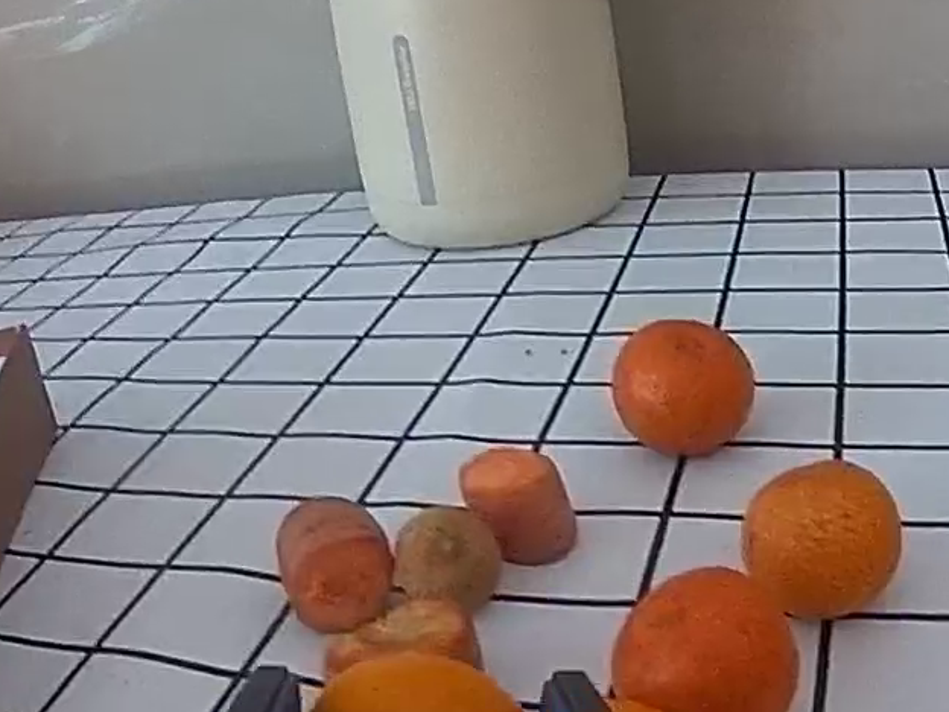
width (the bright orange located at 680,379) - 42 millimetres
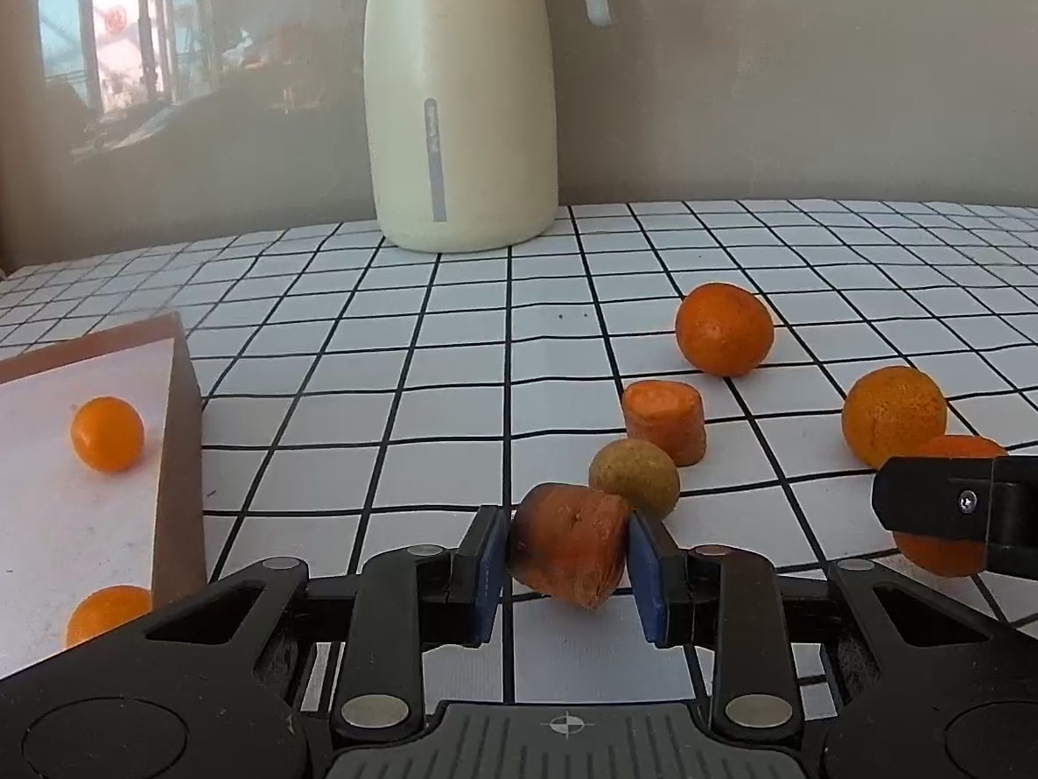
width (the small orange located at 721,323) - 42 millimetres
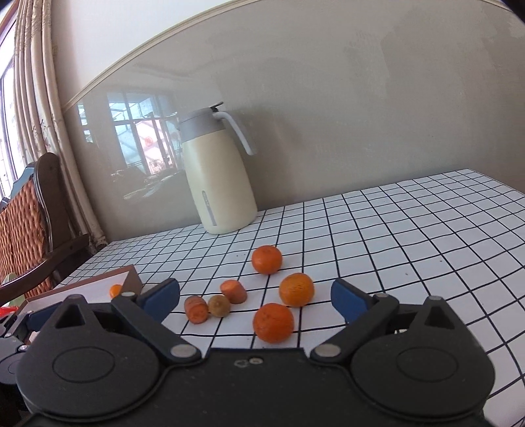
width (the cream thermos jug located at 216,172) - 125 millimetres
